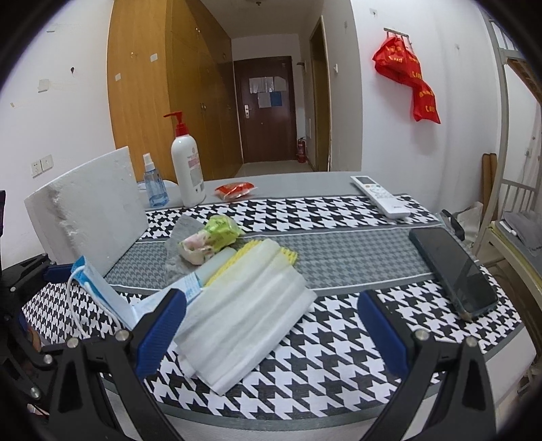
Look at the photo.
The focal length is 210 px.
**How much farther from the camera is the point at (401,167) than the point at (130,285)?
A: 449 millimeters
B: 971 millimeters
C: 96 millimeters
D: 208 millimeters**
B

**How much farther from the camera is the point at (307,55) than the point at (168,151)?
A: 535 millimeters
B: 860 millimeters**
B

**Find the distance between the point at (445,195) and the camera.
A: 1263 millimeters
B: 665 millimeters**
A

